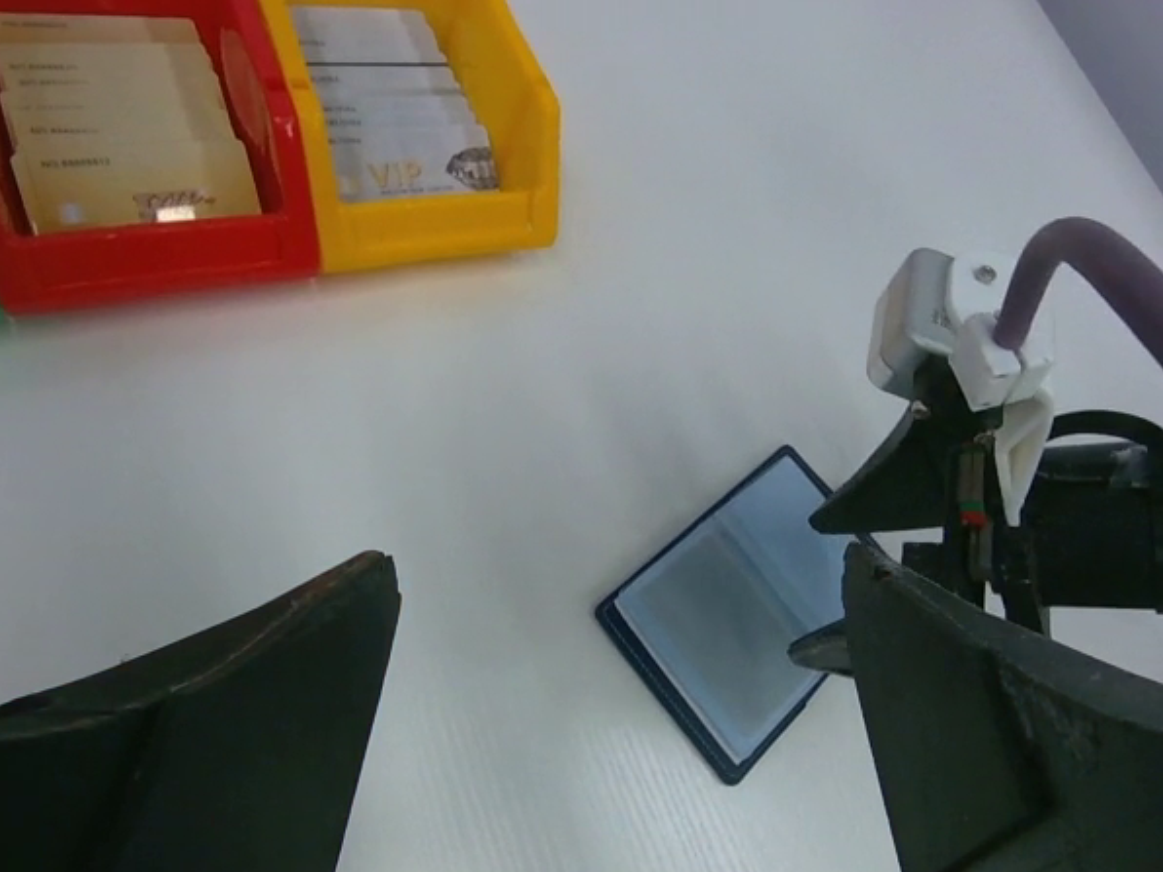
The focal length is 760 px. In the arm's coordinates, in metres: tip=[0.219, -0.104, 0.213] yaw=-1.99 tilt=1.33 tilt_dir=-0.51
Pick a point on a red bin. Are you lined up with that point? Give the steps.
Red bin: pixel (133, 254)
Going straight down, the gripper lands at: (459, 707)
Gap right in the picture ≈ -0.153 m
Gap up in the picture ≈ 0.163 m
Picture right, in the arm's axes = (cos(yaw), sin(yaw)) = (cos(-1.99), sin(-1.99)) = (-0.407, -0.913)
Picture up, in the arm's axes = (-sin(yaw), cos(yaw)) = (0.913, -0.407)
Move = gap right × picture right + gap up × picture up = -0.153 × (-0.407, -0.913) + 0.163 × (0.913, -0.407) = (0.211, 0.073) m
Goal = tip + move = (0.219, -0.104) + (0.211, 0.073) = (0.430, -0.031) m
Distance to move = √(0.211² + 0.073²) = 0.223 m
Lined up (within 0.02 m)? 0.223 ≥ 0.02, so no
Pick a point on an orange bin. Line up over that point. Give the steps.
Orange bin: pixel (445, 215)
Going straight down, the gripper lands at: (459, 707)
Gap right in the picture ≈ -0.034 m
Gap up in the picture ≈ 0.216 m
Picture right, in the arm's axes = (cos(yaw), sin(yaw)) = (cos(-1.99), sin(-1.99)) = (-0.407, -0.913)
Picture up, in the arm's axes = (-sin(yaw), cos(yaw)) = (0.913, -0.407)
Move = gap right × picture right + gap up × picture up = -0.034 × (-0.407, -0.913) + 0.216 × (0.913, -0.407) = (0.211, -0.057) m
Goal = tip + move = (0.219, -0.104) + (0.211, -0.057) = (0.430, -0.161) m
Distance to move = √(0.211² + (-0.057)²) = 0.219 m
Lined up before moving (within 0.02 m)? 0.219 ≥ 0.02, so no
